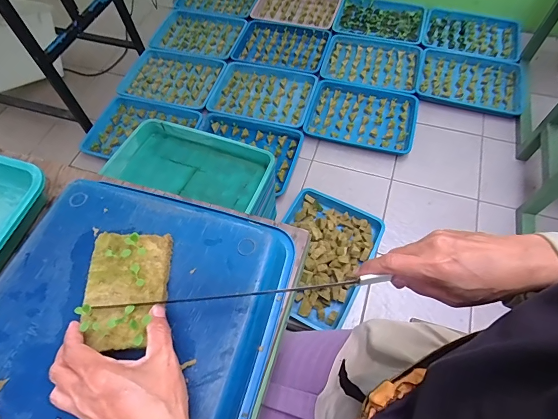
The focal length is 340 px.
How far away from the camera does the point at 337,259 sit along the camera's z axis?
1.042 m

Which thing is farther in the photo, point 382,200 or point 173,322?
point 382,200

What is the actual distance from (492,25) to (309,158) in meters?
1.115

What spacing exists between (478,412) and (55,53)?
1.466m

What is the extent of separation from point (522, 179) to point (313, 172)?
0.737 m

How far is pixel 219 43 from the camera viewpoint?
1.606 metres

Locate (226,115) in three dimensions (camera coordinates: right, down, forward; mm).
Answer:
(-211, -376, 1365)

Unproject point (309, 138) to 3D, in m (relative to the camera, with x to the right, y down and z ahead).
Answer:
(0.115, -0.271, 1.310)

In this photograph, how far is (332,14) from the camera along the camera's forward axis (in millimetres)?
1715

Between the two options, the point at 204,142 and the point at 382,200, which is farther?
the point at 382,200

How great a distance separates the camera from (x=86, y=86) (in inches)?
68.28

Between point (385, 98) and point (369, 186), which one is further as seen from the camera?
point (385, 98)

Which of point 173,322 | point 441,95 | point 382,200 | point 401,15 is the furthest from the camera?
point 401,15

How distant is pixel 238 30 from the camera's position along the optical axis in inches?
65.94

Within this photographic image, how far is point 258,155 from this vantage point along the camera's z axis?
92.4 centimetres

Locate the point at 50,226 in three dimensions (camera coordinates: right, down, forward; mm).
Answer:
(-260, 19, 389)

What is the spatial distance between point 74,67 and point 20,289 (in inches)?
66.64

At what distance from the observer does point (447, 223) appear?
46.31 inches

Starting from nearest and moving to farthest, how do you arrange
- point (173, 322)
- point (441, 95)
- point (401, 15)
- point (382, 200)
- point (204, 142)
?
point (173, 322), point (204, 142), point (382, 200), point (441, 95), point (401, 15)

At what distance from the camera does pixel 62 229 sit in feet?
1.269

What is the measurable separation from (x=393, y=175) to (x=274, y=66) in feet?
2.405

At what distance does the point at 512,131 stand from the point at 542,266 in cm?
125.0

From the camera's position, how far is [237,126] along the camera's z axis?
1339 millimetres
